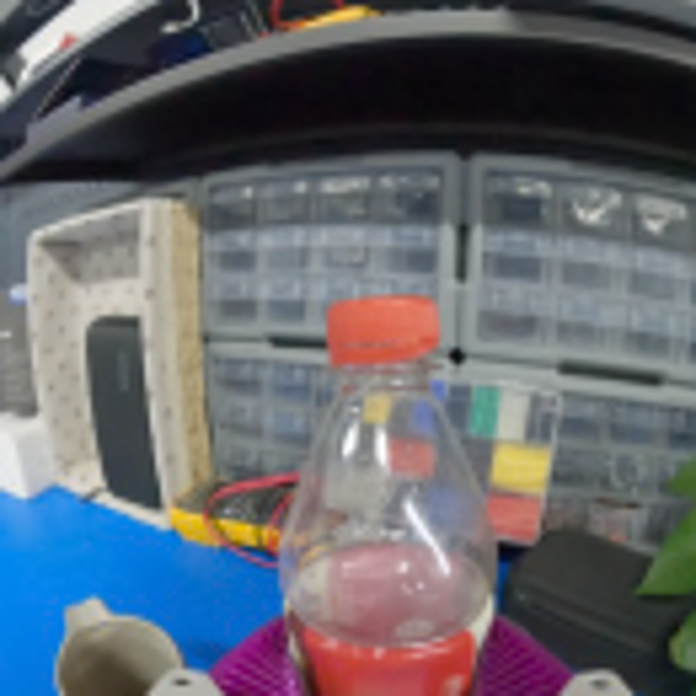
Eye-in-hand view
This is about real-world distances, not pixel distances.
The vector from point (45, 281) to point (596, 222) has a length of 63.1 centimeters.
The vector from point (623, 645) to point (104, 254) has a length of 66.6 centimeters.
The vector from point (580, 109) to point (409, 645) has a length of 44.5 centimeters.
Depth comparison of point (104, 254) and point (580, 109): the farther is point (104, 254).
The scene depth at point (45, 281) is 52.0 centimeters.
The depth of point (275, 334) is 47.9 centimeters.
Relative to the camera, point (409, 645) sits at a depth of 8.3 centimeters.
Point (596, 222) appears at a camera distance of 34.8 centimeters.
